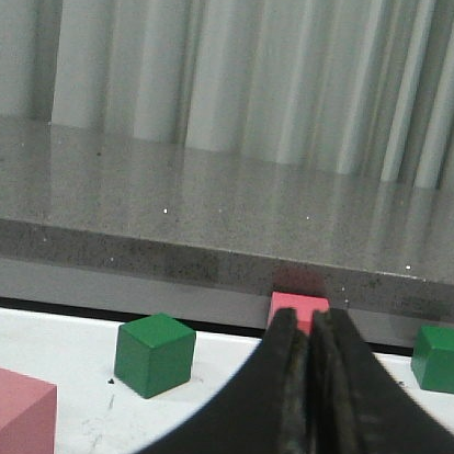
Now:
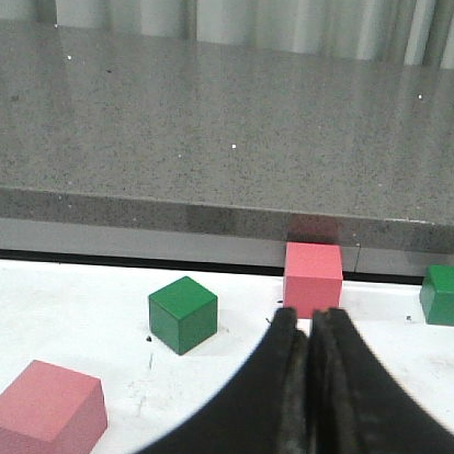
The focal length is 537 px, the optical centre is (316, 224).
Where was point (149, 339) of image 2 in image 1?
[112, 381]
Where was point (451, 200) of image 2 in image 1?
[439, 266]
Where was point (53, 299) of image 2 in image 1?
[5, 337]
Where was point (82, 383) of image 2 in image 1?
[34, 387]
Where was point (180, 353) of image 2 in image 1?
[146, 397]
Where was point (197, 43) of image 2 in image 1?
[186, 148]
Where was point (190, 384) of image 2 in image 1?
[155, 425]
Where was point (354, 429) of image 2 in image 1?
on the gripper
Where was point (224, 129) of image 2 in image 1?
[210, 199]
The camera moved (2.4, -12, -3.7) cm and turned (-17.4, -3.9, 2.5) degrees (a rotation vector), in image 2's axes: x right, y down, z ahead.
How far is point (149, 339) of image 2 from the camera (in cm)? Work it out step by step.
Match in image 1: (112, 381)
Lens distortion: small
Without the rotation = (112, 381) rotated by (17.4, 3.9, -2.5) degrees = (164, 219)
Shift in y = 219 - 339 = -120 px
Pixels from centre = 219 - 224 = -5 px
Depth = (focal length * move down - pixels from centre * move ahead) / shift = (537 * (-12) - (-5) * (-3.7)) / (-120) = (-6444 - 18.5) / (-120) = -6462.5 / (-120) = 53.9 cm
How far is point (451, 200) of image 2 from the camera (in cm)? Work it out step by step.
Match in image 1: (439, 266)
Lens distortion: small
Without the rotation = (439, 266) rotated by (17.4, 3.9, -2.5) degrees = (480, 93)
Shift in y = 93 - 200 = -107 px
Pixels from centre = 93 - 224 = -131 px
Depth = (focal length * move down - pixels from centre * move ahead) / shift = (537 * (-12) - (-131) * (-3.7)) / (-107) = (-6444 - 484.7) / (-107) = -6928.7 / (-107) = 64.8 cm
